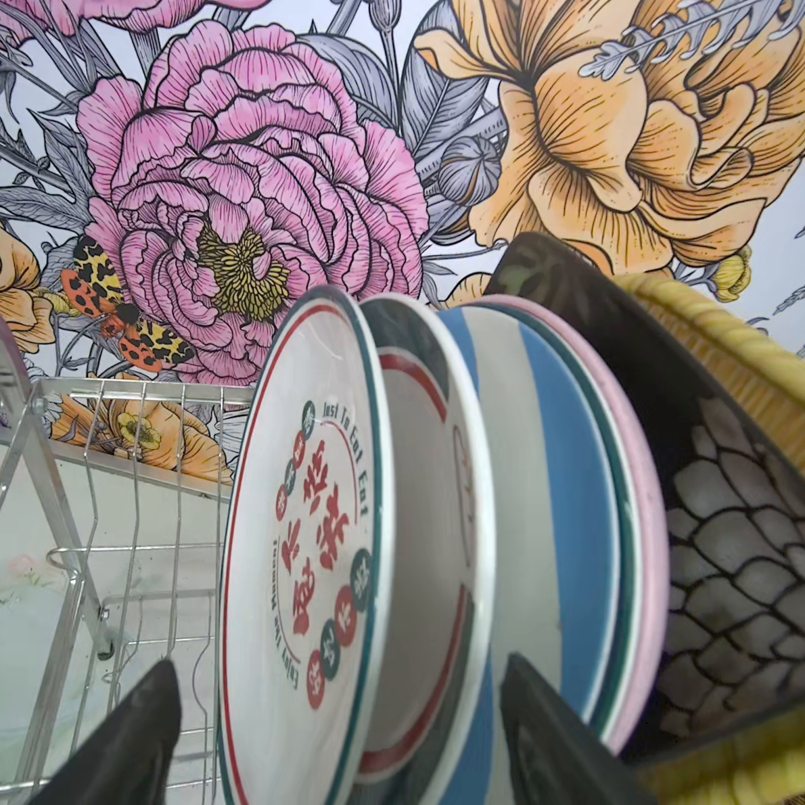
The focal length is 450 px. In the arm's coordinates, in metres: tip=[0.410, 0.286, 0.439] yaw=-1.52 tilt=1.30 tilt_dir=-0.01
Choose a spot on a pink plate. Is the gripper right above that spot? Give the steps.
Pink plate: pixel (644, 484)
Going straight down, the gripper lands at: (304, 750)
Offset right in the image ≈ 0.078 m
Offset up in the image ≈ 0.043 m
Image right, in the arm's axes = (cos(yaw), sin(yaw)) = (cos(-1.52), sin(-1.52)) = (0.051, -0.999)
Image up, in the arm's axes = (-sin(yaw), cos(yaw)) = (0.999, 0.051)
Move = offset right × image right + offset up × image up = 0.078 × (0.051, -0.999) + 0.043 × (0.999, 0.051) = (0.047, -0.076) m
New position = tip + move = (0.410, 0.286) + (0.047, -0.076) = (0.457, 0.210) m
Length of the move = √(0.047² + (-0.076)²) = 0.089 m
Lined up (within 0.02 m)? 0.089 ≥ 0.02, so no
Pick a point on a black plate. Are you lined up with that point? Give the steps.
Black plate: pixel (743, 555)
Going straight down, the gripper lands at: (304, 750)
Offset right in the image ≈ 0.116 m
Offset up in the image ≈ 0.036 m
Image right, in the arm's axes = (cos(yaw), sin(yaw)) = (cos(-1.52), sin(-1.52)) = (0.051, -0.999)
Image up, in the arm's axes = (-sin(yaw), cos(yaw)) = (0.999, 0.051)
Move = offset right × image right + offset up × image up = 0.116 × (0.051, -0.999) + 0.036 × (0.999, 0.051) = (0.042, -0.114) m
New position = tip + move = (0.410, 0.286) + (0.042, -0.114) = (0.452, 0.172) m
Length of the move = √(0.042² + (-0.114)²) = 0.121 m
Lined up (within 0.02 m)? 0.121 ≥ 0.02, so no
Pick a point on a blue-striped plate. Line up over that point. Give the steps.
Blue-striped plate: pixel (554, 484)
Going straight down, the gripper lands at: (304, 750)
Offset right in the image ≈ 0.064 m
Offset up in the image ≈ 0.053 m
Image right, in the arm's axes = (cos(yaw), sin(yaw)) = (cos(-1.52), sin(-1.52)) = (0.051, -0.999)
Image up, in the arm's axes = (-sin(yaw), cos(yaw)) = (0.999, 0.051)
Move = offset right × image right + offset up × image up = 0.064 × (0.051, -0.999) + 0.053 × (0.999, 0.051) = (0.056, -0.061) m
New position = tip + move = (0.410, 0.286) + (0.056, -0.061) = (0.466, 0.225) m
Length of the move = √(0.056² + (-0.061)²) = 0.083 m
Lined up already (within 0.02 m)? 0.083 ≥ 0.02, so no
